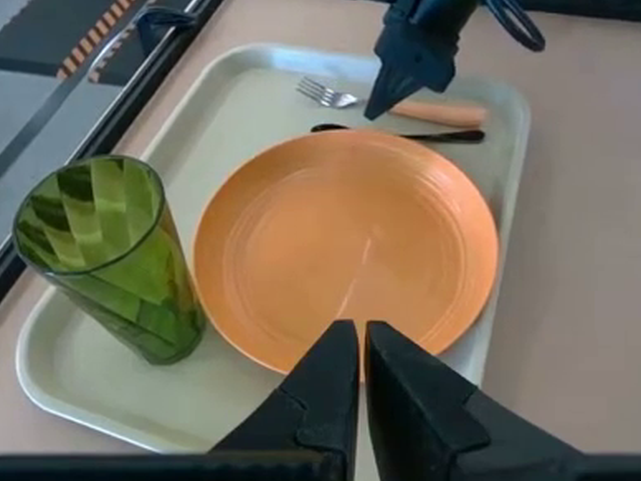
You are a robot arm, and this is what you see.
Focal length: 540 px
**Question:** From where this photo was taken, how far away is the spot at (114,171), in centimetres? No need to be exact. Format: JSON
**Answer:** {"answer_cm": 34}

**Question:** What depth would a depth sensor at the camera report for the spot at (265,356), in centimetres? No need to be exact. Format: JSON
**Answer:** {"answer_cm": 39}

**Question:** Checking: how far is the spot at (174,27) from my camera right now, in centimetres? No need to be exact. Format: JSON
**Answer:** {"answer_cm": 68}

